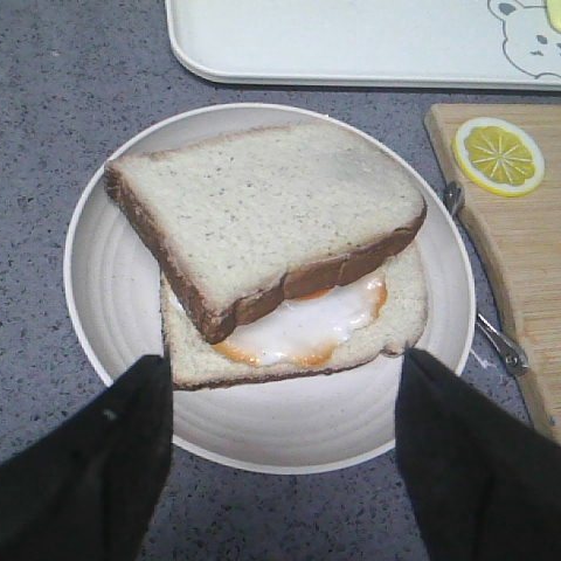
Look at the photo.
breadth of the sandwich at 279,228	130 mm
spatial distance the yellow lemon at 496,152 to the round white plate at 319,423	205 mm
